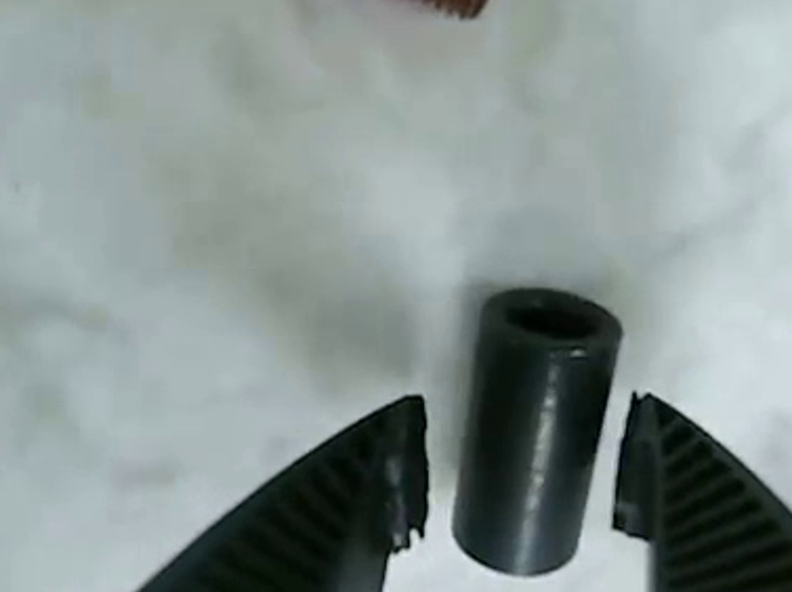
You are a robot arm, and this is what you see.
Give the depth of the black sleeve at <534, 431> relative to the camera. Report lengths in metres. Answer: 0.121 m
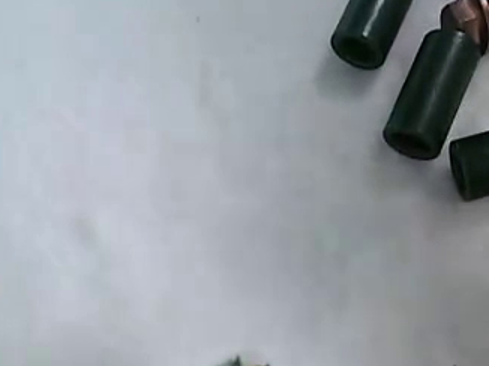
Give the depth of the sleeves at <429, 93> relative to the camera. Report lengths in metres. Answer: 0.179 m
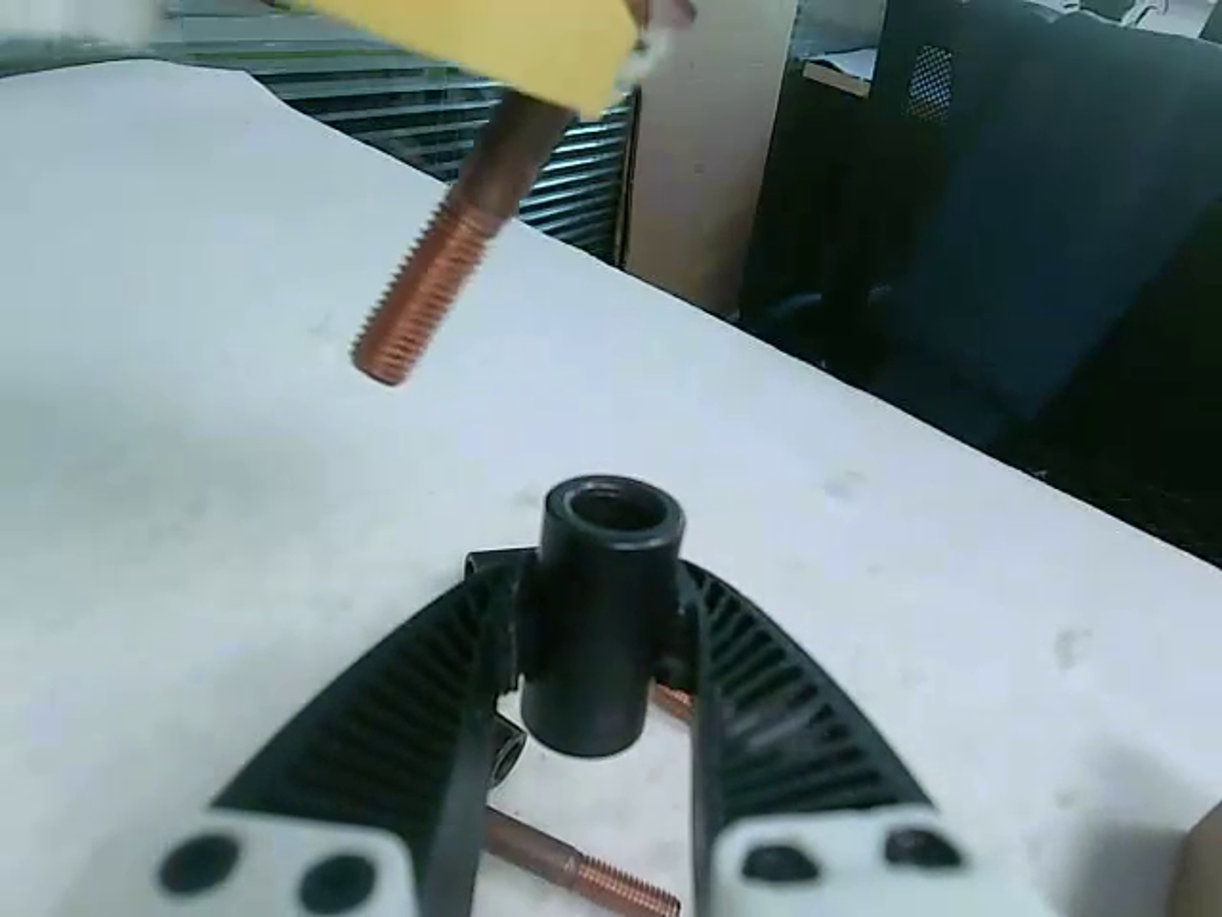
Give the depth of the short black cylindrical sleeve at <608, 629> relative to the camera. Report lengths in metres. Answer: 0.119 m
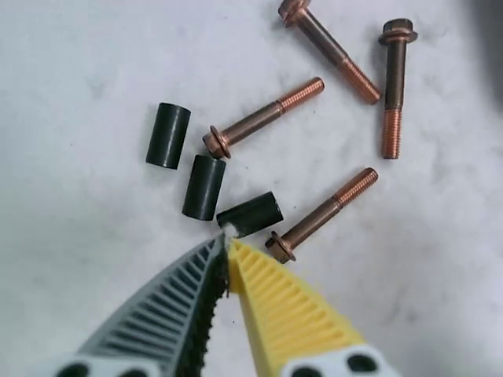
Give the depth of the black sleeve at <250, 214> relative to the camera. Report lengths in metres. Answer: 0.175 m
